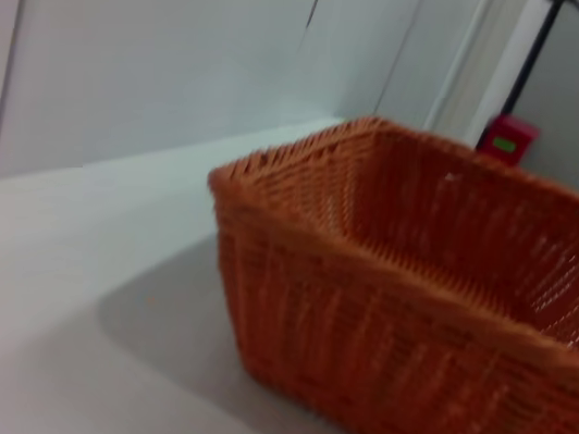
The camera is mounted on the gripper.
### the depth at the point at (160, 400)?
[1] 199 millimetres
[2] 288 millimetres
[2] 288 millimetres

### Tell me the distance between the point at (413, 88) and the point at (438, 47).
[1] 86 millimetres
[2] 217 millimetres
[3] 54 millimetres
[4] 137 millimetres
[1] 86 millimetres

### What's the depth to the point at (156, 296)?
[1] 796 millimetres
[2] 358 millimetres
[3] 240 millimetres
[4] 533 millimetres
[2] 358 millimetres

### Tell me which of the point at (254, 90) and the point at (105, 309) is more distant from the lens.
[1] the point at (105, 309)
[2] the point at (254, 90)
[2] the point at (254, 90)

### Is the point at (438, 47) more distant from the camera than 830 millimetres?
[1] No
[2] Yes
[2] Yes

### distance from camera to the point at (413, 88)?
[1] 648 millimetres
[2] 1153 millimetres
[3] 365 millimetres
[2] 1153 millimetres

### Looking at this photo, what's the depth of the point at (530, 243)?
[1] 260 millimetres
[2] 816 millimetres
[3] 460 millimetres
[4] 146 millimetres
[3] 460 millimetres

